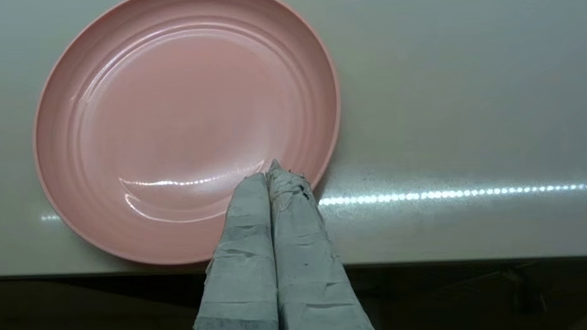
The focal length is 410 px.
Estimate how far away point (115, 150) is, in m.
0.281
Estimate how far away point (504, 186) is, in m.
0.239
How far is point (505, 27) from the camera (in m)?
0.267
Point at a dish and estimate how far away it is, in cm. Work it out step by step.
Position in the image: (182, 114)
Endpoints: (51, 204), (314, 32)
Size in pixels = √((314 − 51)² + (204 − 32)²) = 314 px
Actual size ≈ 19.5 cm
Distance from the camera = focal length × actual size ÷ size in pixels = 410 × 19.5 ÷ 314 = 25.5 cm
